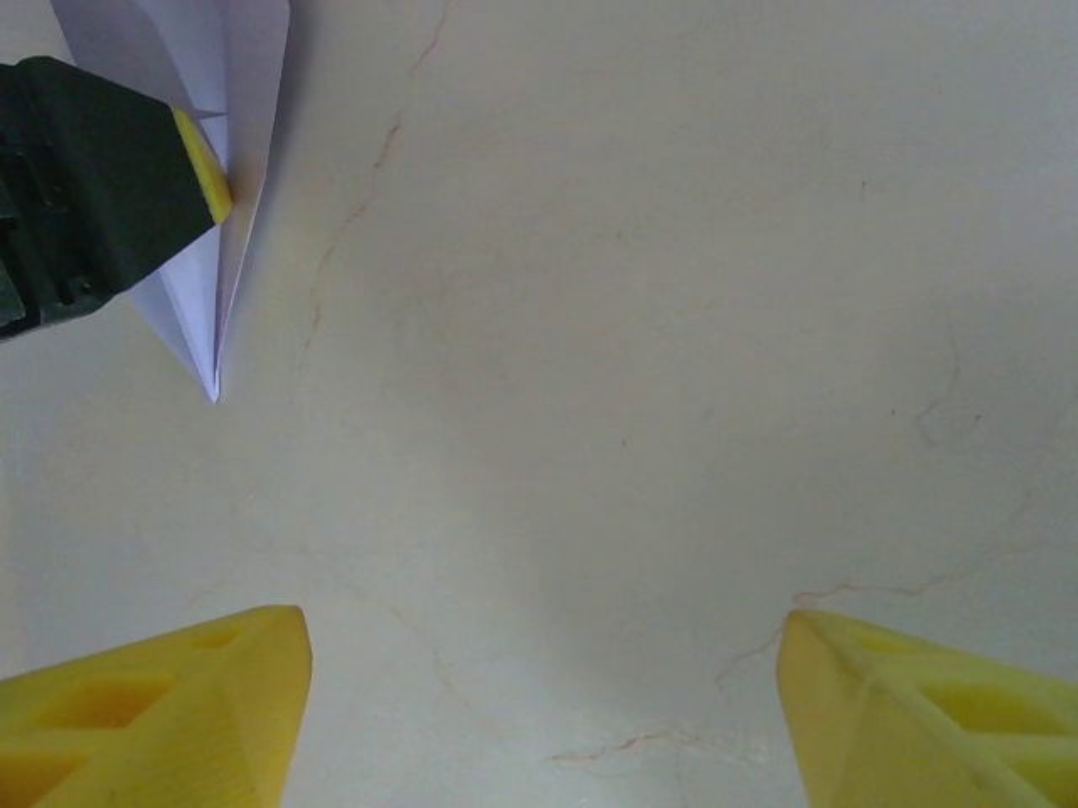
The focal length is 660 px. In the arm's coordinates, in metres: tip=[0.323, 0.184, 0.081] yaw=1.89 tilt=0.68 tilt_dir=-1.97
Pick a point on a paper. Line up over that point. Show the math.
Paper: pixel (208, 58)
Spot straight below the gripper: (697, 540)
Offset right in the picture ≈ -0.180 m
Offset up in the picture ≈ 0.151 m
Picture right, in the arm's axes = (cos(yaw), sin(yaw)) = (cos(1.89), sin(1.89)) = (-0.314, 0.949)
Picture up, in the arm's axes = (-sin(yaw), cos(yaw)) = (-0.949, -0.314)
Move = offset right × picture right + offset up × picture up = -0.180 × (-0.314, 0.949) + 0.151 × (-0.949, -0.314) = (-0.087, -0.218) m
Target = tip + move = (0.323, 0.184) + (-0.087, -0.218) = (0.236, -0.034) m
Length of the move = √((-0.087)² + (-0.218)²) = 0.235 m
Lined up before the move (within 0.02 m)? 0.235 ≥ 0.02, so no
